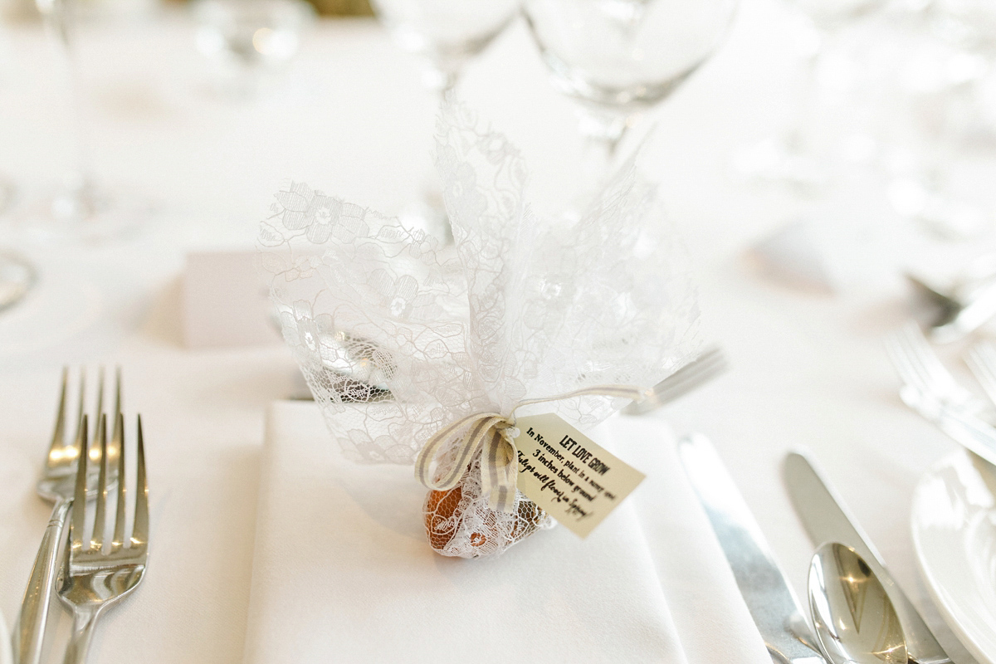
Does the silver fork at pixel (682, 381) or the striped ribbon bow at pixel (495, 447) sit farther from the camera? The silver fork.
How far from the camera would you say the paper gift tag at pixel (569, 473) is? 0.406 meters.
State how much farther from the camera the wine glass base at pixel (88, 216) is than the white lace wrap at pixel (474, 299). 0.252 meters.
